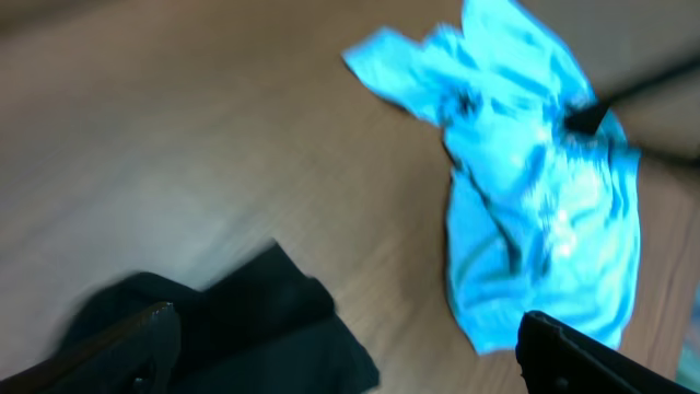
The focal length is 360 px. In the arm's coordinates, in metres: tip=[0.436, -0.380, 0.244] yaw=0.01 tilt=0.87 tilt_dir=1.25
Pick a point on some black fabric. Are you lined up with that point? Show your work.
Black fabric: pixel (270, 344)
Going straight down, the gripper lands at: (248, 326)
Gap right in the image ≈ 0.019 m
Gap up in the image ≈ -0.014 m
Image right, in the arm's axes = (cos(yaw), sin(yaw)) = (cos(0.01), sin(0.01)) = (1.000, 0.010)
Image up, in the arm's axes = (-sin(yaw), cos(yaw)) = (-0.010, 1.000)
Move = gap right × image right + gap up × image up = 0.019 × (1.000, 0.010) + (-0.014) × (-0.010, 1.000) = (0.019, -0.014) m
Target = tip + move = (0.436, -0.380) + (0.019, -0.014) = (0.455, -0.394) m
Length of the move = √(0.019² + (-0.014)²) = 0.024 m
Lined up (within 0.02 m)? 0.024 ≥ 0.02, so no
